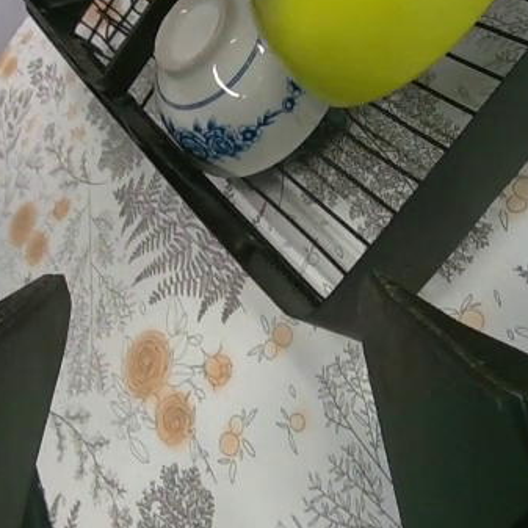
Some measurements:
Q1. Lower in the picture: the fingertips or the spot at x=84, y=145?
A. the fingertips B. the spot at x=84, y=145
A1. A

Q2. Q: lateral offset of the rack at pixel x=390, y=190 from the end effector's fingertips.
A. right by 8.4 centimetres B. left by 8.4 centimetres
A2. A

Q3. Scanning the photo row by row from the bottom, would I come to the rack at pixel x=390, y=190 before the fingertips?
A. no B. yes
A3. A

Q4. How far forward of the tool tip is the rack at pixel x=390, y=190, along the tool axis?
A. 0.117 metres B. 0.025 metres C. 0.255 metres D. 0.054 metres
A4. A

